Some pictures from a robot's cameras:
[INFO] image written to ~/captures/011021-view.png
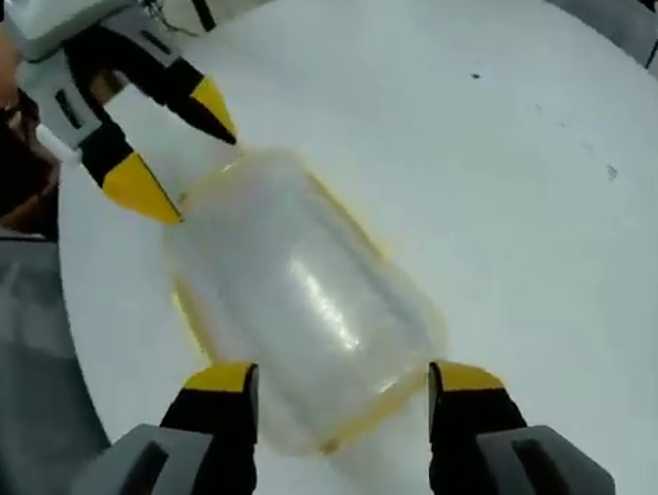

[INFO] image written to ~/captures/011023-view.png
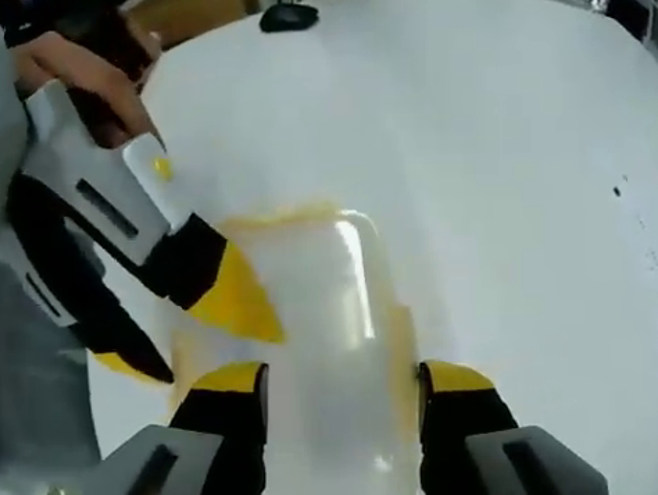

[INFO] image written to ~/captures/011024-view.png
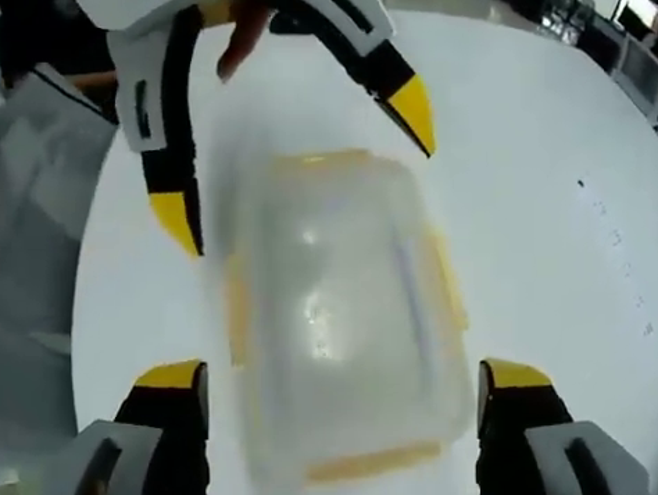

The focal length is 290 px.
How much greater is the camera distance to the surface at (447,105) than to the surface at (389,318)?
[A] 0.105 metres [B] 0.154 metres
A
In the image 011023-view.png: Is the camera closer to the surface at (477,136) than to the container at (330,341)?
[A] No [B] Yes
A
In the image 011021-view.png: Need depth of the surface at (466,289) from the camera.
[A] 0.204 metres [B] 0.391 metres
A
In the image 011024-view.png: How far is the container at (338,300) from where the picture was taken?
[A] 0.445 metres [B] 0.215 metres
B
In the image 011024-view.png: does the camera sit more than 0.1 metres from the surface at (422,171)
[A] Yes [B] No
A
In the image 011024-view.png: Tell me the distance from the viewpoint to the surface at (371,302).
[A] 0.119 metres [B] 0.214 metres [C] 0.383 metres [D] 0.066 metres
B
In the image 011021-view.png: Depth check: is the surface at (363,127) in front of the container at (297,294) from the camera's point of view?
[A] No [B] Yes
A
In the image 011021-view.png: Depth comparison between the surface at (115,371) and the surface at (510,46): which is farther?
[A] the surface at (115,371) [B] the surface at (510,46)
B
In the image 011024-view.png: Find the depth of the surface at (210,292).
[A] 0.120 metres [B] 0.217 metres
B
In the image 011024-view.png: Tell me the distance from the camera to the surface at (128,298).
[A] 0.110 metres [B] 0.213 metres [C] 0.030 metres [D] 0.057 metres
B
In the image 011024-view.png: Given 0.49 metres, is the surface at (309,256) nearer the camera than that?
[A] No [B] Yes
B
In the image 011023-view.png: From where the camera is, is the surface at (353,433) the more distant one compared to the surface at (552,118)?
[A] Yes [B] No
B
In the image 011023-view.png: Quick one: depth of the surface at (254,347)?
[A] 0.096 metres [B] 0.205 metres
B
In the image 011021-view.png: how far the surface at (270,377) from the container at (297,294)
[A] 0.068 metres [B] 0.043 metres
A
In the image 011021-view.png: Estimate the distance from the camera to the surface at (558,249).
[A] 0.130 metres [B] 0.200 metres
B
